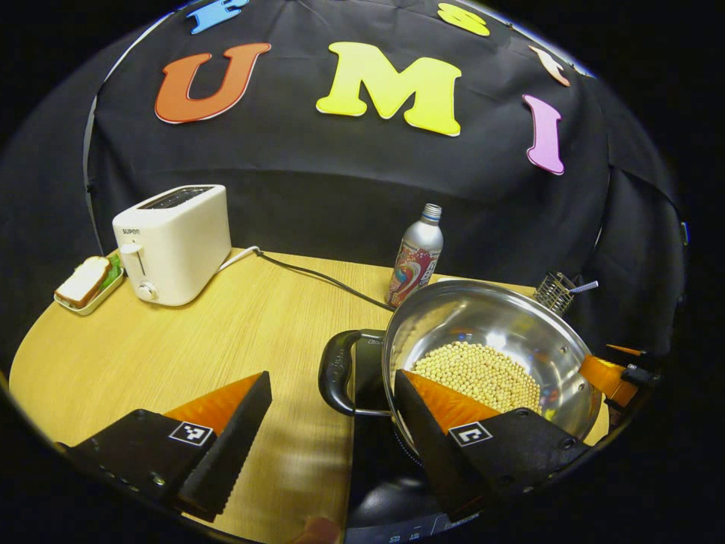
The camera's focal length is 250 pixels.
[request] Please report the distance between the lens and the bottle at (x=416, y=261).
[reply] 0.327 m
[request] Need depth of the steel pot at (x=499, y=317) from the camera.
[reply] 0.249 m
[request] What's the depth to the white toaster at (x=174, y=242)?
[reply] 0.242 m
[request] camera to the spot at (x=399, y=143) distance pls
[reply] 0.485 m
